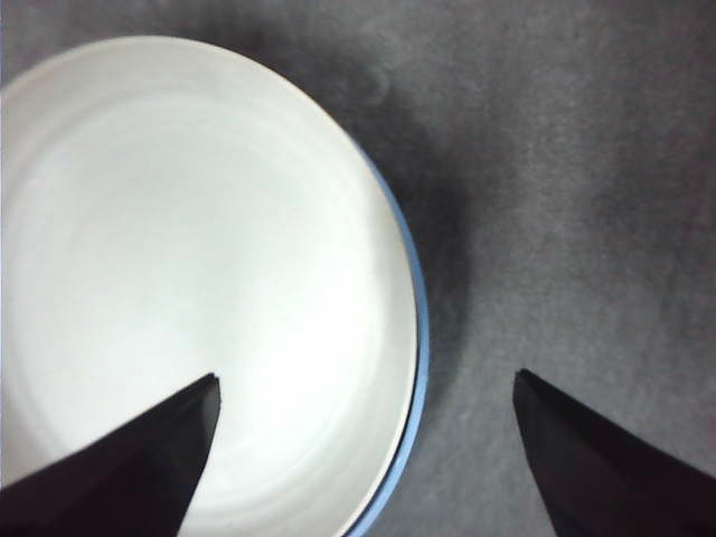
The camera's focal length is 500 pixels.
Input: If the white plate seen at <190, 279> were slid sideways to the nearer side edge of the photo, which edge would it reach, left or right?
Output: left
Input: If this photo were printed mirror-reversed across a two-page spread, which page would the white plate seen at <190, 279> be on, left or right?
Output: right
